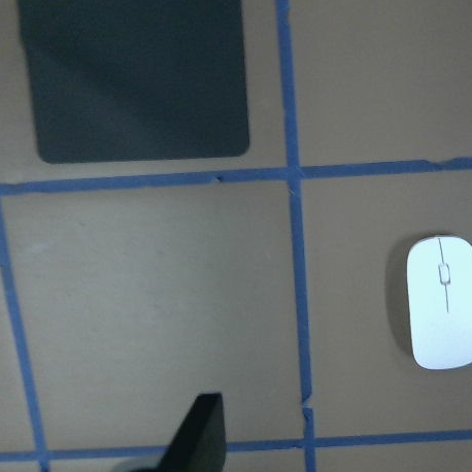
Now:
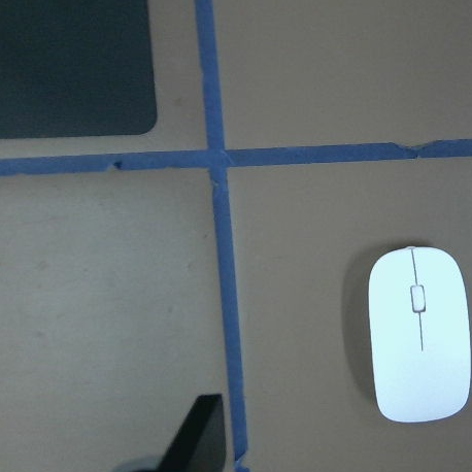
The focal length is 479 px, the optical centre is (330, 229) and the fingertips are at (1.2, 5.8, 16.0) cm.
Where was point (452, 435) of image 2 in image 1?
[470, 380]
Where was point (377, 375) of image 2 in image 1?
[413, 332]
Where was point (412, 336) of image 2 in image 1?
[440, 301]
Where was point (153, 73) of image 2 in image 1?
[247, 112]
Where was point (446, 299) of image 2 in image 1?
[465, 274]
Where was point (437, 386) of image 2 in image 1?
[458, 341]
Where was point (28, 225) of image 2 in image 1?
[151, 224]
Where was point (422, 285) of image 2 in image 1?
[447, 264]
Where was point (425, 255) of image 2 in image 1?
[448, 242]
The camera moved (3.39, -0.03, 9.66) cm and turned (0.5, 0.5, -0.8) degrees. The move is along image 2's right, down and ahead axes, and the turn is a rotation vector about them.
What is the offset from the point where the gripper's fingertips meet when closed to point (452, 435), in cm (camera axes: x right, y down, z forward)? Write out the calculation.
Match in image 1: (470, 380)
Lens distortion: small
With the camera's turn undone = (470, 380) rotated by (-0.5, -0.5, 0.8) degrees = (464, 386)
Shift in y = 386 - 435 = -49 px
Pixels from centre = 386 - 229 = 157 px
Depth = (focal length * move down - pixels from centre * move ahead) / shift = (479 * (-0.03) - 157 * 9.66) / (-49) = (-14.37 - 1516.62) / (-49) = -1530.99 / (-49) = 31.2 cm
Right of the camera = (x - centre x) * depth / focal length = (452 - 330) * 31.2 / 479 = 7.9 cm
Down from the camera = (y - centre y) * depth / focal length = (435 - 229) * 31.2 / 479 = 13.4 cm
From the fingertips = (right, down, depth) - fingertips = (7.9, 13.4, 31.2) - (1.2, 5.8, 16.0) = (6.7, 7.6, 15.2) cm
Between the fingers? no
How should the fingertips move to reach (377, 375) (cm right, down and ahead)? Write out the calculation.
Match in image 1: (413, 332)
Lens distortion: small
With the camera's turn undone = (413, 332) rotated by (-0.5, -0.5, 0.8) degrees = (407, 337)
Shift in y = 337 - 375 = -38 px
Pixels from centre = 337 - 229 = 108 px
Depth = (focal length * move down - pixels from centre * move ahead) / shift = (479 * (-0.03) - 108 * 9.66) / (-38) = (-14.37 - 1043.28) / (-38) = -1057.65 / (-38) = 27.8 cm
Right of the camera = (x - centre x) * depth / focal length = (377 - 330) * 27.8 / 479 = 2.7 cm
Down from the camera = (y - centre y) * depth / focal length = (375 - 229) * 27.8 / 479 = 8.5 cm
From the fingertips = (right, down, depth) - fingertips = (2.7, 8.5, 27.8) - (1.2, 5.8, 16.0) = (1.5, 2.7, 11.8) cm
Between the fingers? no
